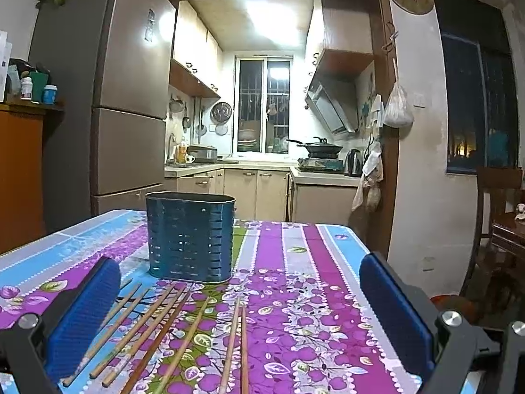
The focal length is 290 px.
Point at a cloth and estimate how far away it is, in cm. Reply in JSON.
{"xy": [332, 389], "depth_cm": 22.0}
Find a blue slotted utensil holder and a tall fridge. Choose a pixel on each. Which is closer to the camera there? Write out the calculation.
Blue slotted utensil holder: at (190, 227), depth ≈ 45.1 cm
Tall fridge: at (103, 46), depth ≈ 99.6 cm
Compare the depths: 45.1 < 99.6
Answer: blue slotted utensil holder
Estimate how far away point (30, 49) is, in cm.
113.9
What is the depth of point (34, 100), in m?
0.898
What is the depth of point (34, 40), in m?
1.128
